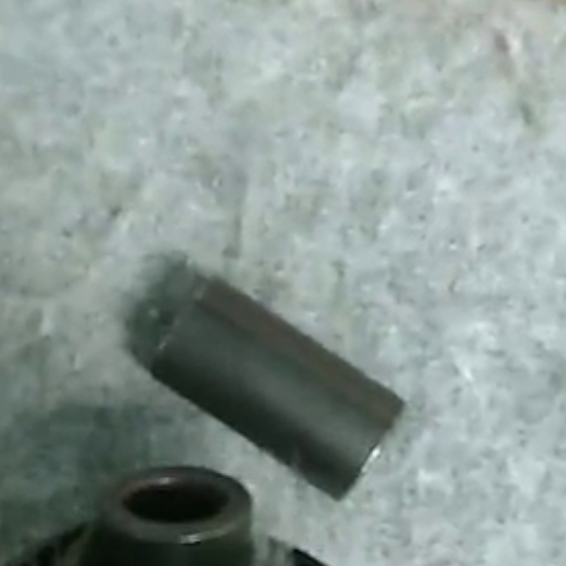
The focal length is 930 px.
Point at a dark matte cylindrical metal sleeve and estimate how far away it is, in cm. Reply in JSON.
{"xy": [262, 377], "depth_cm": 12.6}
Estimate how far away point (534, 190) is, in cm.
15.1
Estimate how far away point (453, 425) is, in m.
0.141
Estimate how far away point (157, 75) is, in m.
0.152
